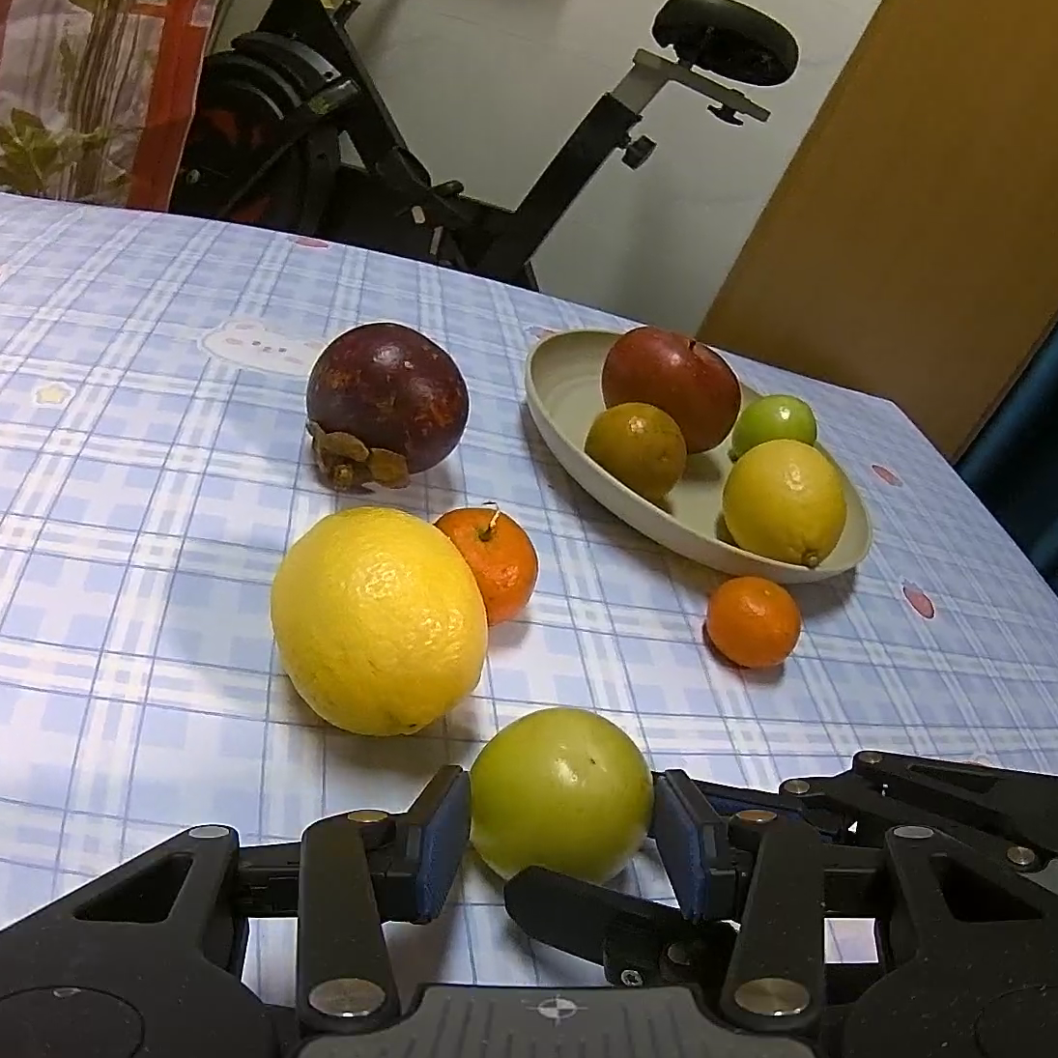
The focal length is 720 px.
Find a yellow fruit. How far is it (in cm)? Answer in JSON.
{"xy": [376, 599], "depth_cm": 16.2}
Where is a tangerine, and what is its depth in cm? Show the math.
Pixel: (752, 616)
Opposite edges: (709, 600), (796, 643)
Span in the image = sqrt((796 - 709)**2 + (643 - 600)**2) = 97 px
Actual span ~ 3.7 cm
Distance from the camera = focal length * actual span / span in the image = 720 * 3.7 / 97 = 27.5 cm
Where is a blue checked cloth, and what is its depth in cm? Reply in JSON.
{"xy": [59, 485], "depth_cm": 20.4}
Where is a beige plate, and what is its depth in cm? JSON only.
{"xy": [574, 381], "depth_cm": 36.7}
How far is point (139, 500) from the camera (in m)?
0.215
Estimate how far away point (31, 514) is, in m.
0.191
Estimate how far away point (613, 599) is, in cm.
27.5
